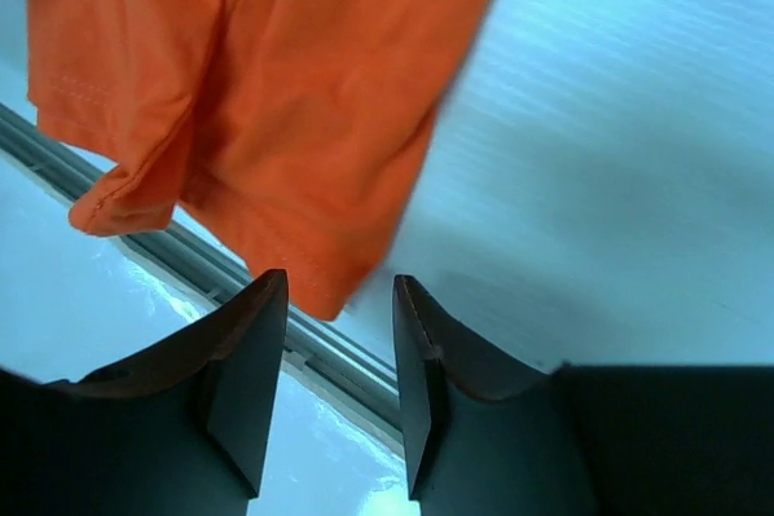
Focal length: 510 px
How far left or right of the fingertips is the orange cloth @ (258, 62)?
1.2 inches to the left
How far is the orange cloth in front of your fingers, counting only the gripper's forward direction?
3.0 inches
